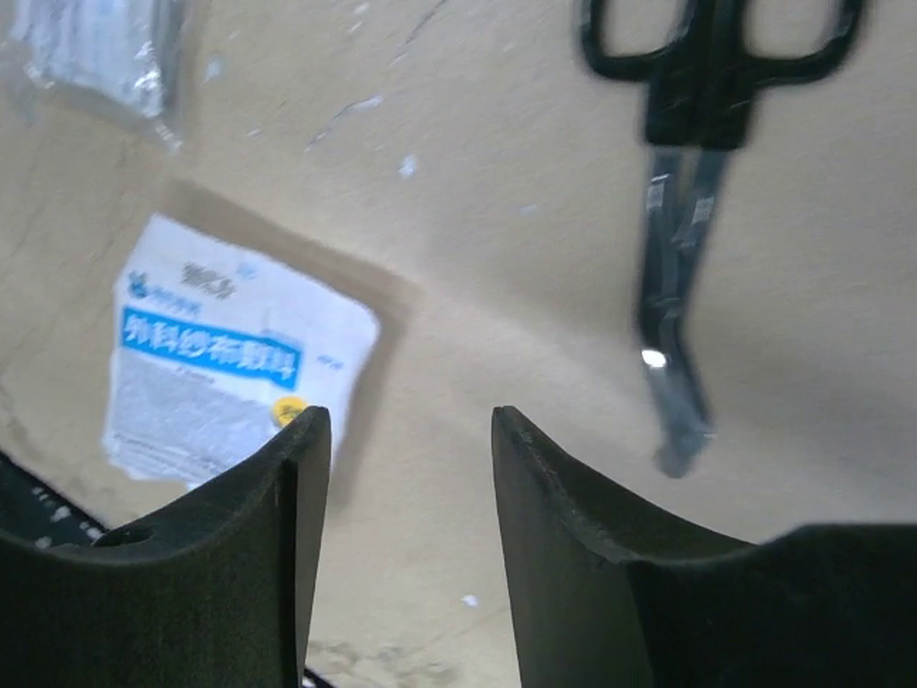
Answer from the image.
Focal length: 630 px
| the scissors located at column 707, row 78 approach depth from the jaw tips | 6.4 cm |
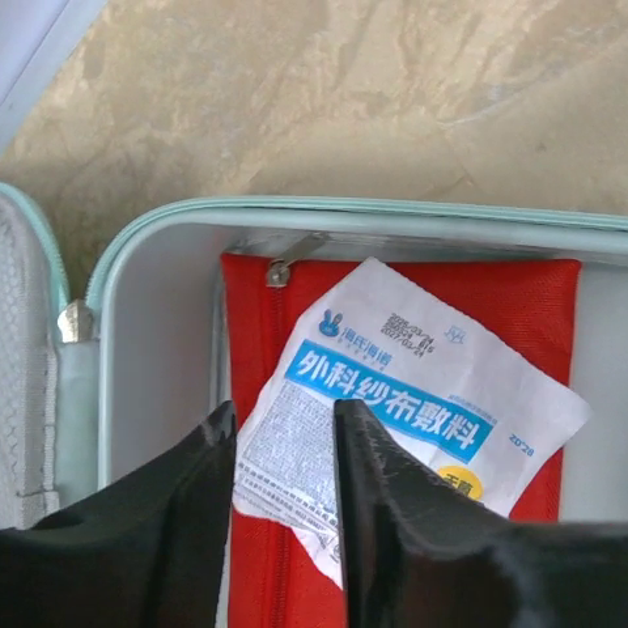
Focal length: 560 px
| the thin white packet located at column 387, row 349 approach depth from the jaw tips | 3.8 cm |
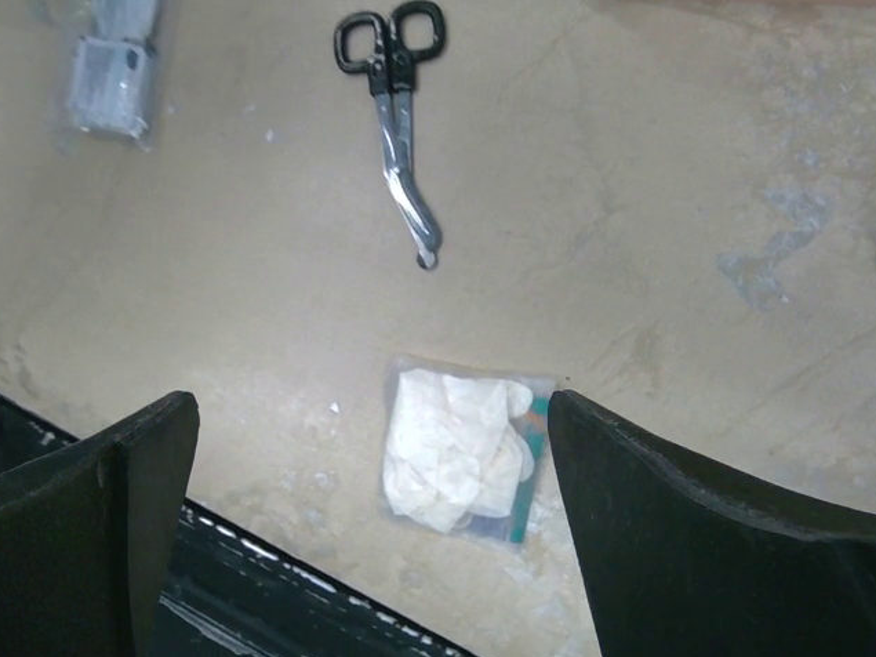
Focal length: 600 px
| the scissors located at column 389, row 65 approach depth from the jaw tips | 24.2 cm |
